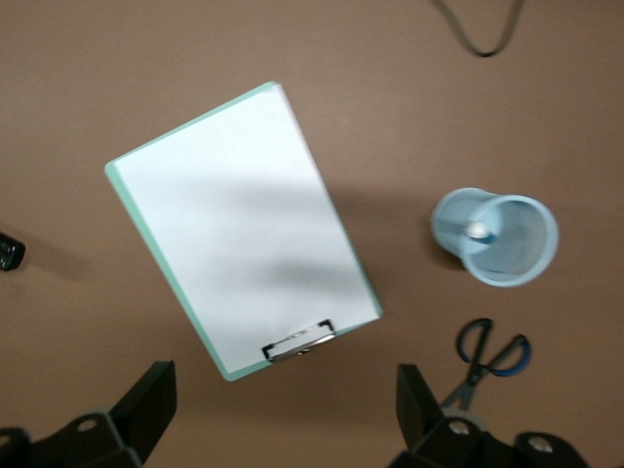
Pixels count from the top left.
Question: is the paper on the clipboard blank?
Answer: Yes, the paper looks blank.

Question: From this vantage point, how far off is the point at column 479, row 232 in millimeters?
Answer: about 333 mm

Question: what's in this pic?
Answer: A clipboard with white paper, a light blue cup and a pair of scissors lie on a brown surface, with black gripper fingers at the bottom edge.

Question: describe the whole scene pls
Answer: A brown surface holds a tilted clipboard with blank white paper, a light blue cup to its right with something white inside, and dark scissors below the cup. Two black gripper fingers come in from the bottom, a small black object sits at the left edge, and a dark curved strip or cable is at the top right. Soft shadows fall across the paper and surface.

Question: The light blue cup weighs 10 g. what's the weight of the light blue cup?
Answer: 10 g

